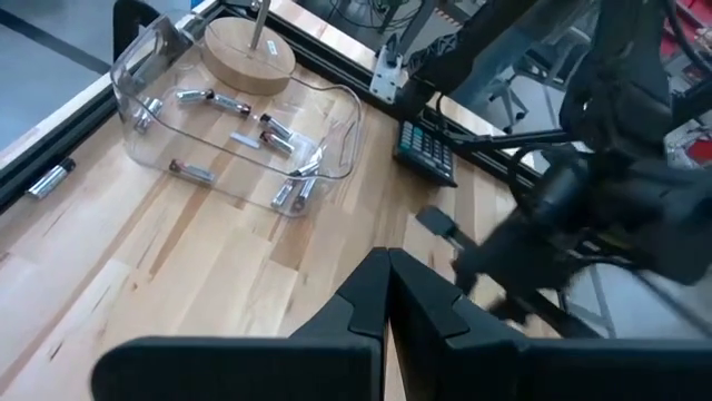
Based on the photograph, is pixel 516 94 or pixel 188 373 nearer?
pixel 188 373

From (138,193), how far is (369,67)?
1.676 ft

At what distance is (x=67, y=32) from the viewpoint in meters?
1.474

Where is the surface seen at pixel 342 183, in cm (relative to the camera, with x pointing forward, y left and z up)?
(53.9, 2.4, 3.0)

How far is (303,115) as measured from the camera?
58.0cm

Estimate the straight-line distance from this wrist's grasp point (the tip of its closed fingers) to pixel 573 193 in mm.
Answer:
247

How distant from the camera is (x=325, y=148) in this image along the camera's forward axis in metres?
0.562

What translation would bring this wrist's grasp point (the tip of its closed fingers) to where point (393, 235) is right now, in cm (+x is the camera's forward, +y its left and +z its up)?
(42.1, -4.1, -2.8)

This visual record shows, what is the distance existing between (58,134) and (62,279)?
0.502 feet

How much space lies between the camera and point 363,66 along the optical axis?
718 mm

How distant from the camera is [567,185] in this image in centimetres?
29.5

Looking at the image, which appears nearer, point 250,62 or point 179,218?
point 179,218

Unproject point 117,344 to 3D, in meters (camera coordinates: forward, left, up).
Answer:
(0.318, 0.215, -0.126)

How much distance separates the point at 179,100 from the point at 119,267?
24.1cm

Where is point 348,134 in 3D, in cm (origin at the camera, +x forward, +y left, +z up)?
(60.6, 1.6, 11.6)

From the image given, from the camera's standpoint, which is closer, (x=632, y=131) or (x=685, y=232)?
(x=685, y=232)

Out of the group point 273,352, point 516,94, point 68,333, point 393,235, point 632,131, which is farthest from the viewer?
point 516,94

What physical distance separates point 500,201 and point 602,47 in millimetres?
427

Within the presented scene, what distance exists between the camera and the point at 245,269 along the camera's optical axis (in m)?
0.402

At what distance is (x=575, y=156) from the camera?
304 millimetres

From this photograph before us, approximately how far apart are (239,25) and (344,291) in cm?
61.3

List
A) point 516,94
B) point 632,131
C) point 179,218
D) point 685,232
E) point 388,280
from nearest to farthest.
point 388,280 → point 685,232 → point 632,131 → point 179,218 → point 516,94

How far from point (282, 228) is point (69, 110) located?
0.874ft

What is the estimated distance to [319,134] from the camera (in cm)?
57.4

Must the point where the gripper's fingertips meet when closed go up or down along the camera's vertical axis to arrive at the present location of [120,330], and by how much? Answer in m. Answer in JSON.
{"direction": "down", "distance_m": 0.094}

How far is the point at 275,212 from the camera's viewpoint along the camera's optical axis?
459 millimetres

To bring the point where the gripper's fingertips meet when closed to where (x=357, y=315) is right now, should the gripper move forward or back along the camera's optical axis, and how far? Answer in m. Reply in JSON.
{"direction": "back", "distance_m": 0.045}
